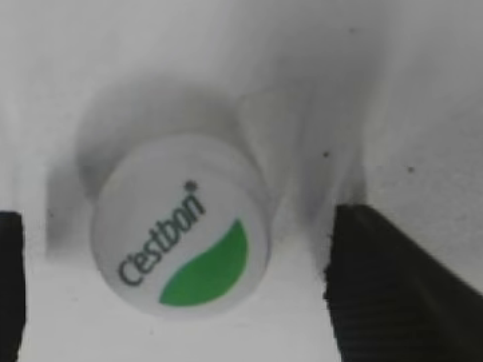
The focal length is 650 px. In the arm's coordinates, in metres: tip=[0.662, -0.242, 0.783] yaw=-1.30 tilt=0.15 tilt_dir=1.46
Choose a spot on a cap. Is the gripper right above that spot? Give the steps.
Cap: at (178, 238)
Spot straight below the gripper: (179, 258)
Gap right in the image ≈ 0.001 m
Gap up in the image ≈ 0.010 m
Image right, in the arm's axes = (cos(yaw), sin(yaw)) = (cos(-1.30), sin(-1.30)) = (0.267, -0.964)
Image up, in the arm's axes = (-sin(yaw), cos(yaw)) = (0.964, 0.267)
Move = gap right × image right + gap up × image up = 0.001 × (0.267, -0.964) + 0.010 × (0.964, 0.267) = (0.010, 0.002) m
Target = tip + move = (0.662, -0.242) + (0.010, 0.002) = (0.672, -0.240) m
Distance to move = √(0.010² + 0.002²) = 0.010 m
Lined up (within 0.02 m)? 0.010 < 0.02, so yes
